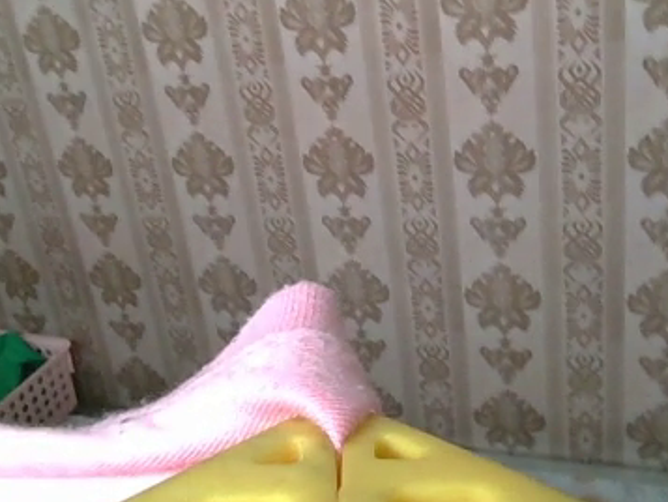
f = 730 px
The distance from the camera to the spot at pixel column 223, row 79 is 66.4 cm.
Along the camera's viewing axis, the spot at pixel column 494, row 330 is 69.7 cm out.
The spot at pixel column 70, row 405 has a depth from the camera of 87.7 cm.
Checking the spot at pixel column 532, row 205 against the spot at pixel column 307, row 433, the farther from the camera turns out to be the spot at pixel column 532, row 205.
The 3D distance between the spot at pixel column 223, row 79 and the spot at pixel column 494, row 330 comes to 34.4 cm.
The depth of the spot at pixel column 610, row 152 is 58.7 cm.
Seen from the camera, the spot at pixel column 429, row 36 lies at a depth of 58.8 cm.
